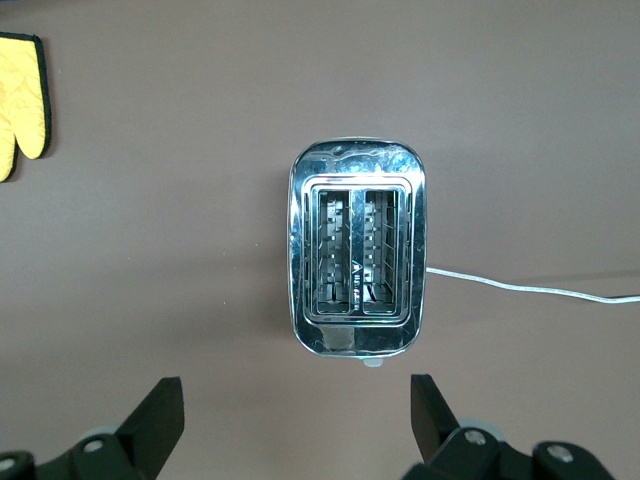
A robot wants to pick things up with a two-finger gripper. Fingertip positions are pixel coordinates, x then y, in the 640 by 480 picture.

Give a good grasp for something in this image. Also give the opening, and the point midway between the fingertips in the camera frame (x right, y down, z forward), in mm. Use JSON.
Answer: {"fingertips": [[373, 246], [440, 250]], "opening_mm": 79, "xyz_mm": [98, 8, 453]}

